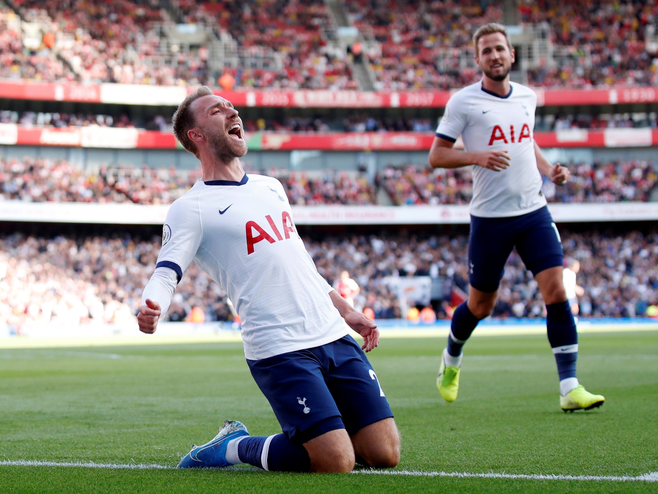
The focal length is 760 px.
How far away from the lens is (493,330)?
25.6m

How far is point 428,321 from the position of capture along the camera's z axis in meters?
30.9

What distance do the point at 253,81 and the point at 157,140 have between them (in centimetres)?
557

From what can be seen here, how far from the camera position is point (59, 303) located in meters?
27.9

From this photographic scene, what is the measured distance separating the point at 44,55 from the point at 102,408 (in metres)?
32.6

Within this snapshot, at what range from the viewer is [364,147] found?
126ft

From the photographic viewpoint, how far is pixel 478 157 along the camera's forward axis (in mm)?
5402

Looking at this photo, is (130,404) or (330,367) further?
(130,404)

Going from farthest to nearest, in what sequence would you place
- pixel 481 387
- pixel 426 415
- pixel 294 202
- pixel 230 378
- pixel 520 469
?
pixel 294 202
pixel 230 378
pixel 481 387
pixel 426 415
pixel 520 469

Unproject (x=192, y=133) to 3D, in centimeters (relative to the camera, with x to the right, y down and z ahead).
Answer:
(-70, -58, 393)

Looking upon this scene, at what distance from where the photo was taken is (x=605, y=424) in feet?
16.3

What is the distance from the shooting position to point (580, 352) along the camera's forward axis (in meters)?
13.1

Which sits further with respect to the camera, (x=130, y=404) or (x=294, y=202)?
(x=294, y=202)

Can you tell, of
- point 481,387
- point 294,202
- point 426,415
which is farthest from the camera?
point 294,202

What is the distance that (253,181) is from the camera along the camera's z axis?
3.97 meters

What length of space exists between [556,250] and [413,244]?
31.0 m

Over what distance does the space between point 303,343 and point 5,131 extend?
3431 cm

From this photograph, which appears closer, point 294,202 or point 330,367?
point 330,367

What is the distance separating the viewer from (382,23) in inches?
1644

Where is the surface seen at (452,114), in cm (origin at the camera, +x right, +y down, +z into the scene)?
(98, -105, 604)

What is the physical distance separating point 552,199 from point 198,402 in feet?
105

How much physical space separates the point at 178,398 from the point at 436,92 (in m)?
32.3

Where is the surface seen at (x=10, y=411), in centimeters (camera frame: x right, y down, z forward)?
(-265, 136, 635)
